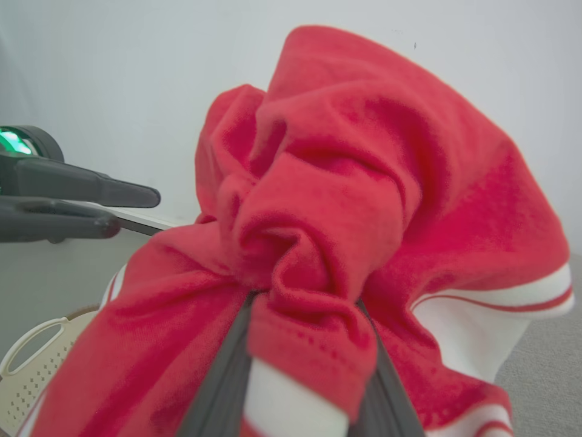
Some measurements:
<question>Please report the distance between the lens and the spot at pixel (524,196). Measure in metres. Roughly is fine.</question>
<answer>0.09 m</answer>
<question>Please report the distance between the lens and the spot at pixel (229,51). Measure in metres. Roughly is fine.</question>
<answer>0.63 m</answer>
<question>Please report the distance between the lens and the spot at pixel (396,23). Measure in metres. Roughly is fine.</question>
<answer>0.51 m</answer>
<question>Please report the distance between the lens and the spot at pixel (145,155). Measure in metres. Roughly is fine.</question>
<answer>0.83 m</answer>
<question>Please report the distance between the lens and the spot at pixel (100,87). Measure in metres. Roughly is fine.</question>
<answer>0.78 m</answer>
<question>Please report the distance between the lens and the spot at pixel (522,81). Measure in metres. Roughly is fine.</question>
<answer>0.47 m</answer>
